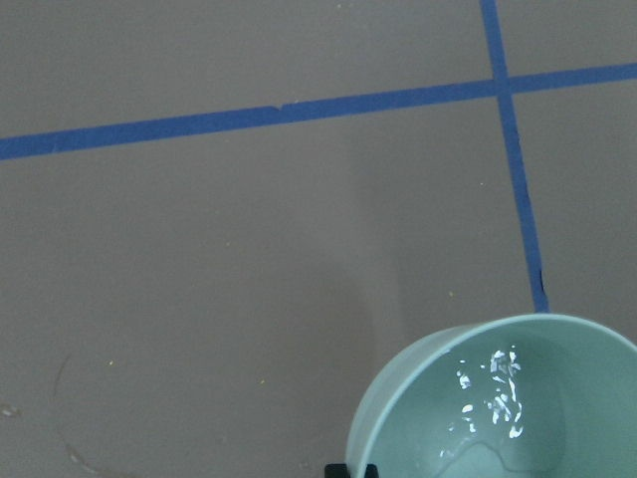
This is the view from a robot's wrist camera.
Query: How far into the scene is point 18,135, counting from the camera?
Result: 215 millimetres
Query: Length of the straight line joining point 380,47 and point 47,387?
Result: 244 millimetres
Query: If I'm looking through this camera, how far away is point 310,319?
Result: 249 millimetres
